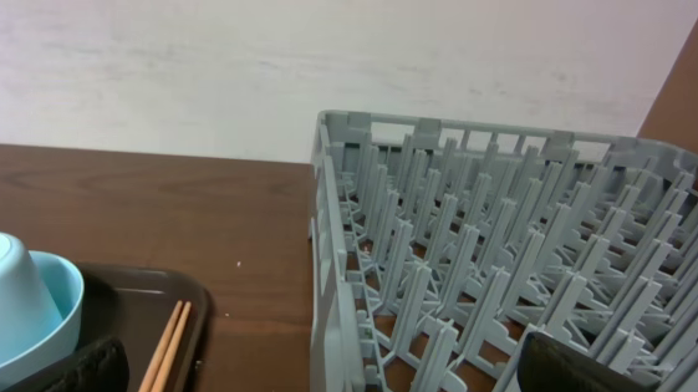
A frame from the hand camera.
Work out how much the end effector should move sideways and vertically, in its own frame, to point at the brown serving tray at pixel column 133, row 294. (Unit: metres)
left by 0.154 m, then down by 0.126 m
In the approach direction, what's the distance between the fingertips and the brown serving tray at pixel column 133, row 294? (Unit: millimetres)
roughly 213 mm
